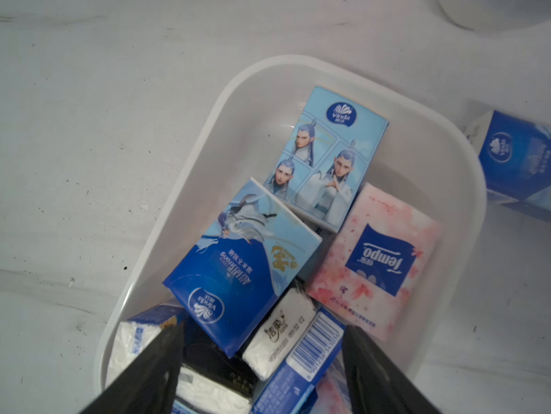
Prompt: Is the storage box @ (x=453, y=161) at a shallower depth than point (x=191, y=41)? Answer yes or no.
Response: yes

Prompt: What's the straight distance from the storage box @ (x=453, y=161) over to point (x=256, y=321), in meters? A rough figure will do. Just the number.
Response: 0.14

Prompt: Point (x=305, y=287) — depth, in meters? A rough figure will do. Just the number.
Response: 0.15

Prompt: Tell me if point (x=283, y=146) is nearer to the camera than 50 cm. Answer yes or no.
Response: yes

